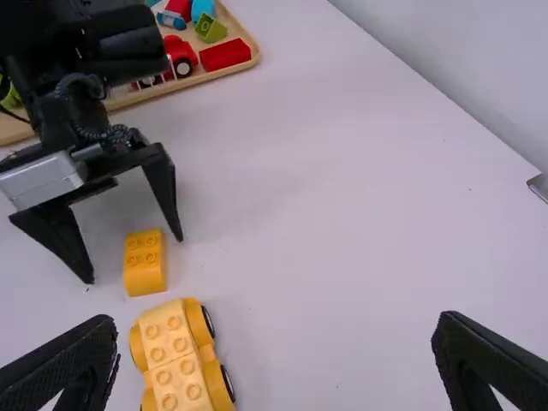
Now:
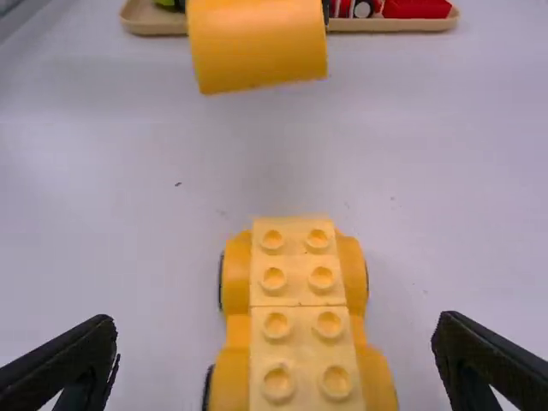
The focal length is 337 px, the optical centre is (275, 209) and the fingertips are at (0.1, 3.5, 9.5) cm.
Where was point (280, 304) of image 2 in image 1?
[162, 364]
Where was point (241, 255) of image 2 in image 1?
[137, 341]
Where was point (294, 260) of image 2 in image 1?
[163, 339]
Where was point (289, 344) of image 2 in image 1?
[170, 382]
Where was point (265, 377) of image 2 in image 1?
[163, 402]
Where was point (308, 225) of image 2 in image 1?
[166, 315]
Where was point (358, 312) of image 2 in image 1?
[207, 343]
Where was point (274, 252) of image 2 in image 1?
[153, 337]
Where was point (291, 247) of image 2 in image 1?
[161, 331]
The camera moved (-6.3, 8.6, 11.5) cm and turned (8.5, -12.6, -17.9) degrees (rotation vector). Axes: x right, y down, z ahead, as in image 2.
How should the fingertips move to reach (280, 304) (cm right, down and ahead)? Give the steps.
In image 1: (162, 364)
Lens distortion: small
Without the rotation = (162, 364) rotated by (-8.5, 12.6, 17.9) degrees = (184, 383)
Shift in x = 184 - 280 = -96 px
Pixels from centre = 184 - 275 = -91 px
Depth = (focal length * move right - pixels from centre * move ahead) / shift = (337 * (-6.3) - (-91) * 11.5) / (-96) = (-2123.1 - (-1046.5)) / (-96) = -1076.6 / (-96) = 11.2 cm
Right of the camera = (x - centre x) * depth / focal length = (280 - 275) * 11.2 / 337 = 0.2 cm
Down from the camera = (y - centre y) * depth / focal length = (304 - 209) * 11.2 / 337 = 3.2 cm
From the fingertips = (right, down, depth) - fingertips = (0.2, 3.2, 11.2) - (0.1, 3.5, 9.5) = (0.1, -0.3, 1.7) cm
Between the fingers? no
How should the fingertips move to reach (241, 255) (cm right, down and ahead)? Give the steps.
In image 1: (137, 341)
Lens distortion: small
Without the rotation = (137, 341) rotated by (-8.5, 12.6, 17.9) degrees = (171, 351)
Shift in y = 351 - 255 = 96 px
Pixels from centre = 351 - 209 = 142 px
Depth = (focal length * move down - pixels from centre * move ahead) / shift = (337 * 8.6 - 142 * 11.5) / 96 = (2898.2 - 1633) / 96 = 1265.2 / 96 = 13.2 cm
Right of the camera = (x - centre x) * depth / focal length = (241 - 275) * 13.2 / 337 = -1.3 cm
Down from the camera = (y - centre y) * depth / focal length = (255 - 209) * 13.2 / 337 = 1.8 cm
From the fingertips = (right, down, depth) - fingertips = (-1.3, 1.8, 13.2) - (0.1, 3.5, 9.5) = (-1.4, -1.7, 3.7) cm
Between the fingers? no
